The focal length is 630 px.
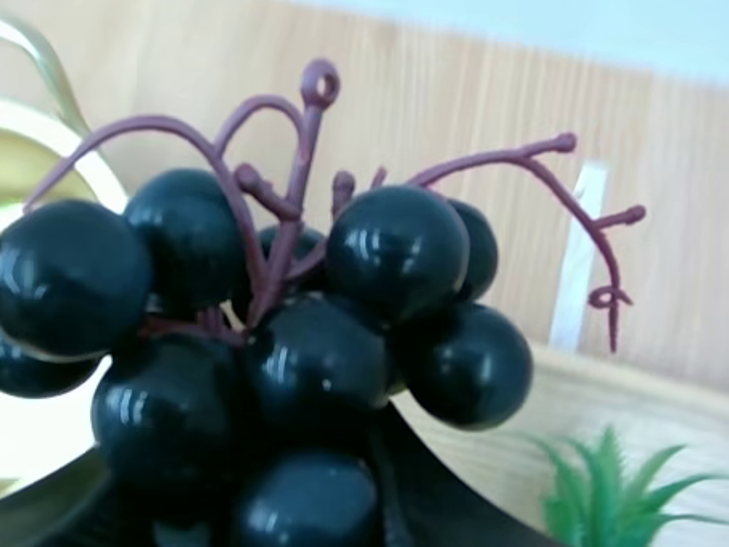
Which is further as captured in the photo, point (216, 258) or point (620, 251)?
point (620, 251)

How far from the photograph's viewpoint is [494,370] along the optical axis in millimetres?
97

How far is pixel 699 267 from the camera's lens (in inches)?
10.97

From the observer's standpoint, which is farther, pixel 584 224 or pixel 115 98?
pixel 115 98

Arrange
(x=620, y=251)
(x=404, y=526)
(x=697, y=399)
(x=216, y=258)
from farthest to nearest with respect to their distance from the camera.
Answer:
(x=620, y=251) > (x=697, y=399) > (x=216, y=258) > (x=404, y=526)

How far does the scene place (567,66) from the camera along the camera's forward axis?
30.5 cm

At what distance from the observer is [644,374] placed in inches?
9.92

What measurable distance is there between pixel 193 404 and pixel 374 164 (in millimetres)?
227

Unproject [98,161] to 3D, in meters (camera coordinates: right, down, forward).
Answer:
(-0.097, -0.041, 0.223)

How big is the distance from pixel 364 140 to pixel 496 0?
0.092m

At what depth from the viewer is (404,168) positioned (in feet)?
0.972

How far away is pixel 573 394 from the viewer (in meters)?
0.260

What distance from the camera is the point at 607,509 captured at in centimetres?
20.2

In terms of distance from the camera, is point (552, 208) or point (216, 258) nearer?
point (216, 258)

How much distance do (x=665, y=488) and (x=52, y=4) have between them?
1.187ft

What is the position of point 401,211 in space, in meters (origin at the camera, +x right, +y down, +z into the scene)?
(0.005, -0.009, 0.093)

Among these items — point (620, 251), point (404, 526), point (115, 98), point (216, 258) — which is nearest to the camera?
point (404, 526)

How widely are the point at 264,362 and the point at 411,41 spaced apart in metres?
0.262

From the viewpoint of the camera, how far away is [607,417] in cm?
25.8

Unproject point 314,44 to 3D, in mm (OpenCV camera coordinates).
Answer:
(-26, -117, 314)

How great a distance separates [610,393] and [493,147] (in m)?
0.122

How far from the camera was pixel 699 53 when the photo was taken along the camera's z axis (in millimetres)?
288

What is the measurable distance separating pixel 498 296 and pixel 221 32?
0.637 feet
